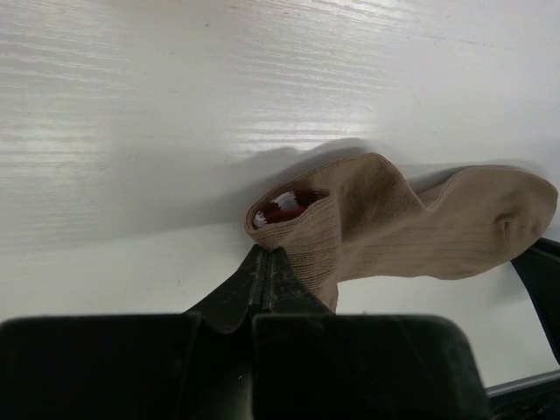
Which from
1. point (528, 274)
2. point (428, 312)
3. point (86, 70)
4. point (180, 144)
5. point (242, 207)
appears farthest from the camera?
point (428, 312)

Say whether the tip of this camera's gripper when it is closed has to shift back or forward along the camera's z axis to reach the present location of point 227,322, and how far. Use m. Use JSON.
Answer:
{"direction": "back", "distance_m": 0.080}

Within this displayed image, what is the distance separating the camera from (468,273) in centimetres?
23.2

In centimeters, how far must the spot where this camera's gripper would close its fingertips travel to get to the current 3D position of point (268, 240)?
1.2

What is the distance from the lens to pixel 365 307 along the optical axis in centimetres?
23.1

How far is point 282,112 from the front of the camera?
0.472 ft

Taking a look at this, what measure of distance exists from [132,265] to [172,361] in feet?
0.469

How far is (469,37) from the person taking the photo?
150 mm

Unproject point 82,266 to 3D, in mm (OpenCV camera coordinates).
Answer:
(-91, 23, 154)

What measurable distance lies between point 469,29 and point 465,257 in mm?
138

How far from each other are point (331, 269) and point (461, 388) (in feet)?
0.451

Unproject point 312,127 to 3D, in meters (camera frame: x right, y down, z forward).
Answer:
(0.013, -0.039, 0.151)

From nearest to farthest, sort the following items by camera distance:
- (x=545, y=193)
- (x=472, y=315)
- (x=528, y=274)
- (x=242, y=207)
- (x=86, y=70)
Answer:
(x=86, y=70) < (x=242, y=207) < (x=545, y=193) < (x=528, y=274) < (x=472, y=315)

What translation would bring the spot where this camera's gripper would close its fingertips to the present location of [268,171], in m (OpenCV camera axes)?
(-0.001, -0.036, 0.007)

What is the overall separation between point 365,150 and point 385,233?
0.046 metres

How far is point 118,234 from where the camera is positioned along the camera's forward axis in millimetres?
151

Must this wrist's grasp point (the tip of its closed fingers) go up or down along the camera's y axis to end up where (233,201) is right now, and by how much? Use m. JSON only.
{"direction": "up", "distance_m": 0.022}

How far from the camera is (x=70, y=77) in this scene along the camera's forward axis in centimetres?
11.6

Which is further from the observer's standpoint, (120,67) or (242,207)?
(242,207)

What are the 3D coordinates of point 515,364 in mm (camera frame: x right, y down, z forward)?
(245, 157, 355)

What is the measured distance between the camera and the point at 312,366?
1.22 inches

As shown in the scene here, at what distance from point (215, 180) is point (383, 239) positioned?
0.100 m

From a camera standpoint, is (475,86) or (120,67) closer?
(120,67)

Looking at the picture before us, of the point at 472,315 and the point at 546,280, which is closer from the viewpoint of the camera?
the point at 546,280

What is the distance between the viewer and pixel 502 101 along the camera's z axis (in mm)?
173

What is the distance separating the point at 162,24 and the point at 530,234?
0.240 m

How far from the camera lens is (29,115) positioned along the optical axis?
11.8cm
